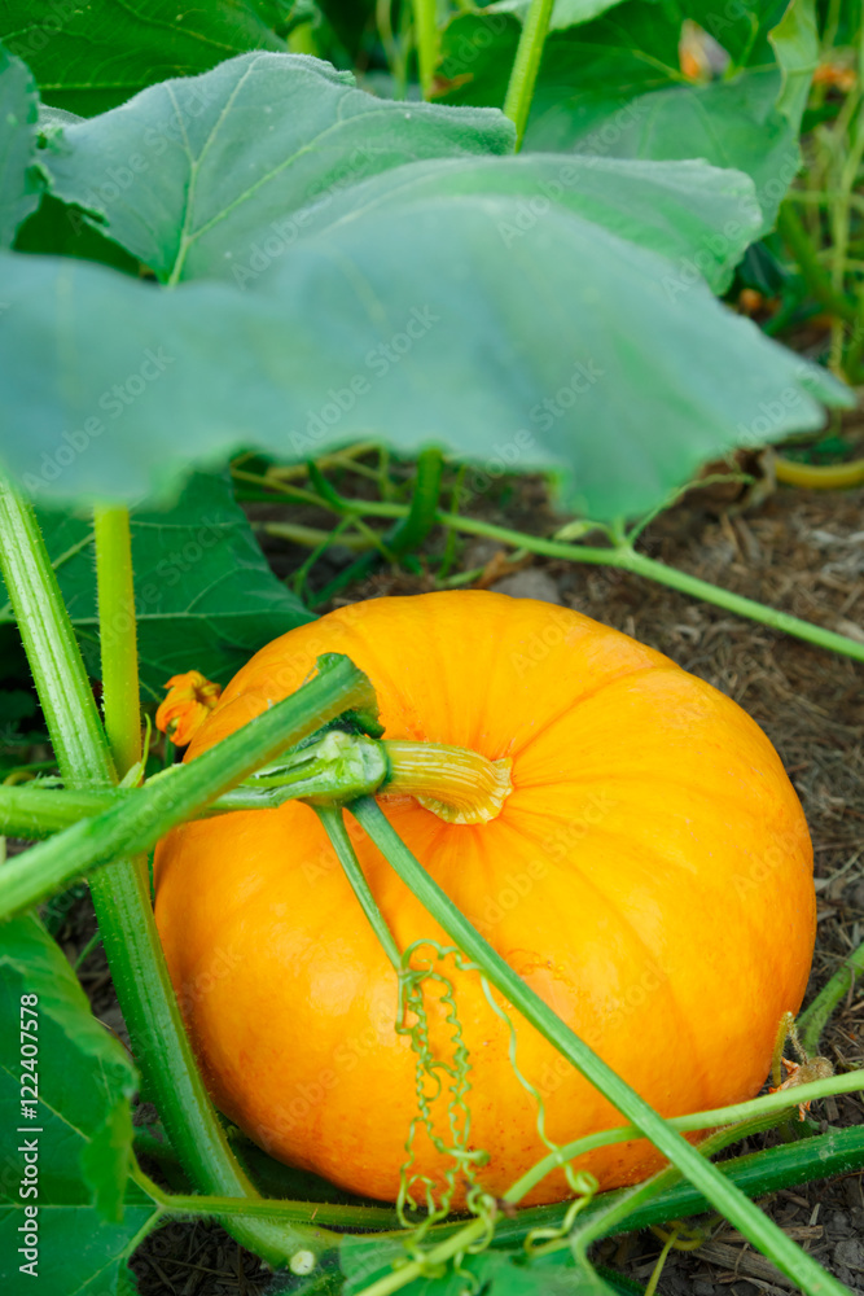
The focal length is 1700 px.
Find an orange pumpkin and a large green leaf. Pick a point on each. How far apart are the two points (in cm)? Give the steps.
Orange pumpkin: at (544, 881), depth ≈ 68.7 cm
Large green leaf: at (337, 174), depth ≈ 67.2 cm
Gap across the image ≈ 29.4 cm
Depth gap = 68.7 − 67.2 = 1.5 cm
Total distance = √(gap across the image² + depth gap²) = √(29.4² + 1.5²) = 29.4 cm
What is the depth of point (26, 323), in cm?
49.9
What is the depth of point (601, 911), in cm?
67.8
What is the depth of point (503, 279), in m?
0.516
